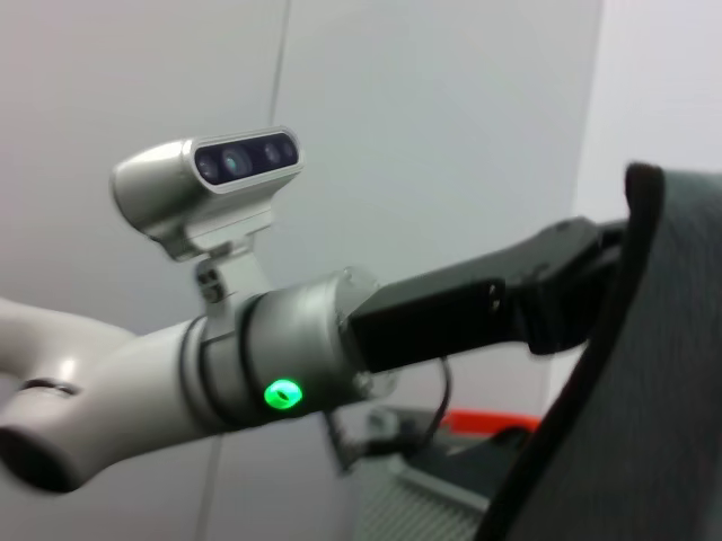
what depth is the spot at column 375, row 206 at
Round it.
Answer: Roughly 80 centimetres.
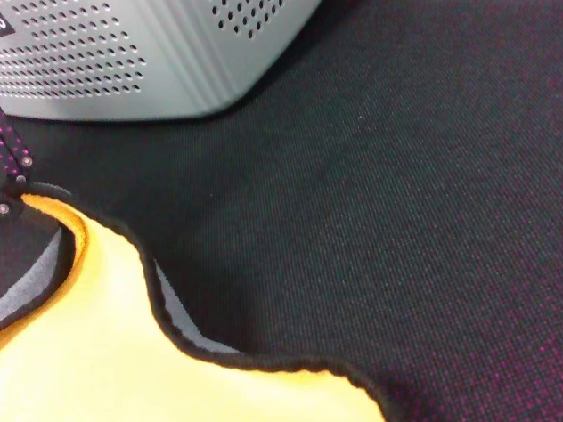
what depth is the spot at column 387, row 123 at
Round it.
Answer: Roughly 32 centimetres.
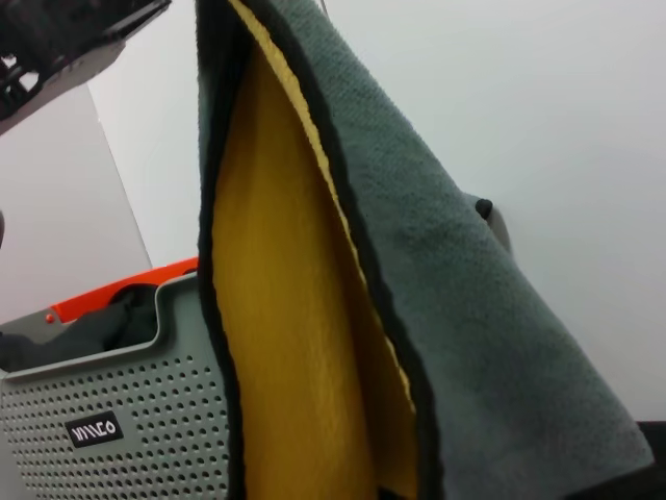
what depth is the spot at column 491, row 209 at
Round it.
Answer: Roughly 54 centimetres.
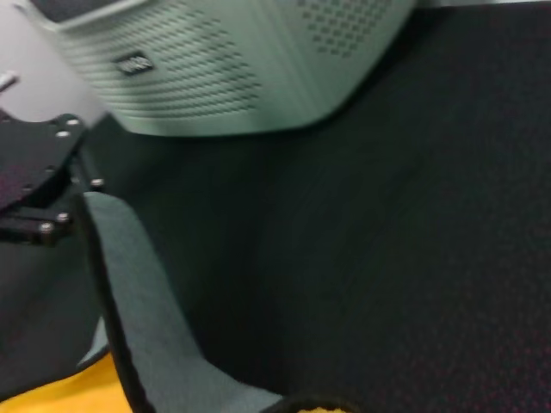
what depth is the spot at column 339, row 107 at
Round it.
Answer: Roughly 46 centimetres.
